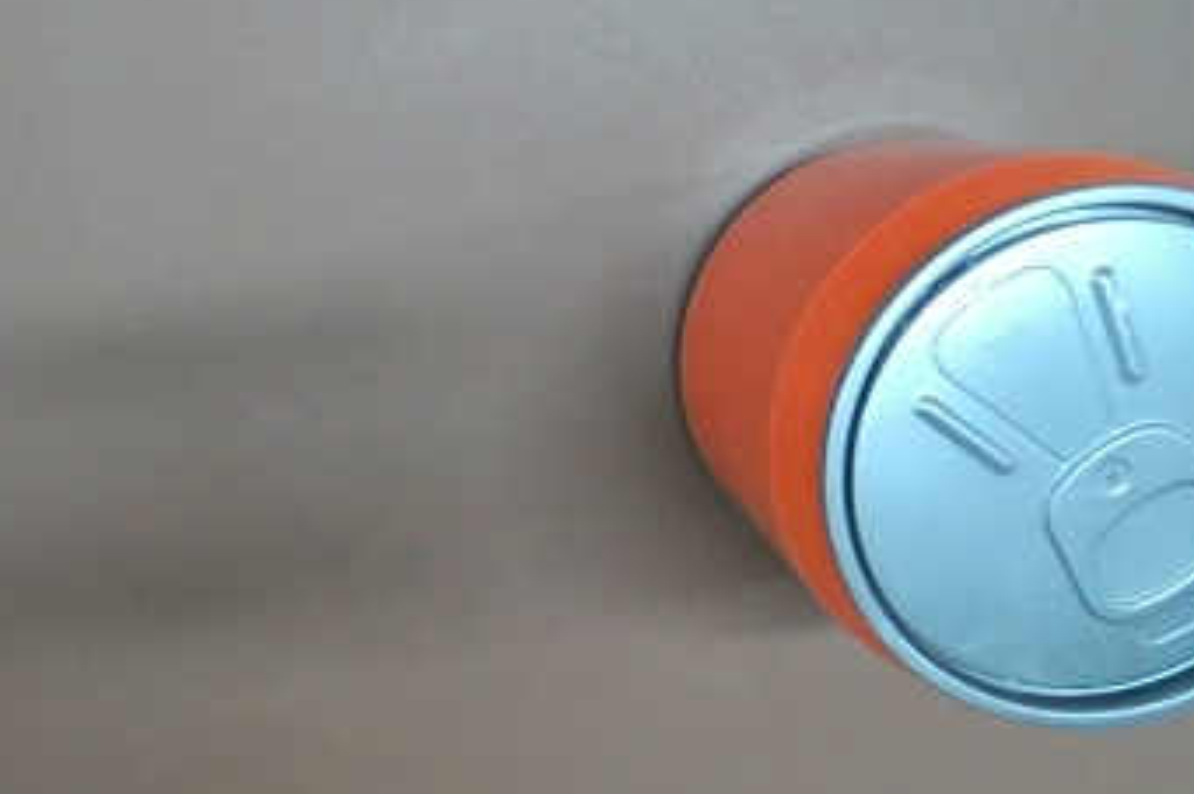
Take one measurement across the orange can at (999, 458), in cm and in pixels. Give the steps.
True size ≈ 16.0 cm
Endpoints: (885, 654), (1169, 172)
Size in the image = sqrt((1169 - 885)^2 + (654 - 172)^2) = 559 px
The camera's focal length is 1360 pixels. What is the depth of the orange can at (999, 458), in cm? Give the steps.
Distance from the camera = focal length * true size / size in the image = 1360 * 16.0 / 559 = 38.9 cm
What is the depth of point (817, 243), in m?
0.456
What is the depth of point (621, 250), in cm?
58.9
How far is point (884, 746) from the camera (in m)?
0.636
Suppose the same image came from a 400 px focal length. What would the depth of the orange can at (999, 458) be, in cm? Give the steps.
Distance from the camera = focal length * true size / size in the image = 400 * 16.0 / 559 = 11.4 cm
